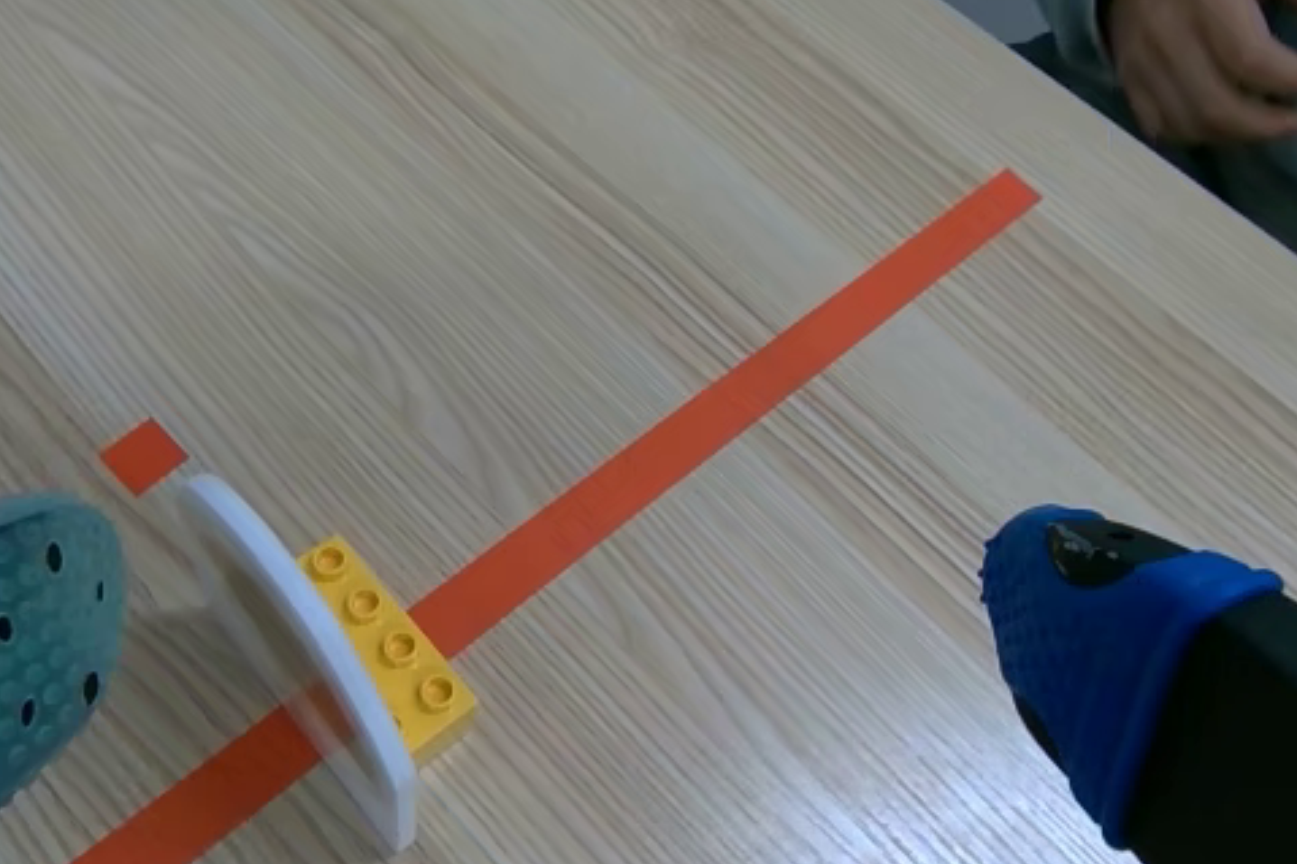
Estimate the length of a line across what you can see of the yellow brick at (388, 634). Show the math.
Real size ≈ 6.5 cm
Endpoints: (331, 536), (450, 739)
Apparent size = √((450 - 331)² + (739 - 536)²) = 235 px
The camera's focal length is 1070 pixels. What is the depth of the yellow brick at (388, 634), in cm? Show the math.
Distance from the camera = focal length · real size / apparent size = 1070 · 6.5 / 235 = 29.6 cm
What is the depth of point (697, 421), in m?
0.354
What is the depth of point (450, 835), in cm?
28.3
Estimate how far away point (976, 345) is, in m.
0.384
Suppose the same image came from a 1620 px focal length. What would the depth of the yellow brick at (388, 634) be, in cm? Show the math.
Distance from the camera = focal length · real size / apparent size = 1620 · 6.5 / 235 = 44.8 cm
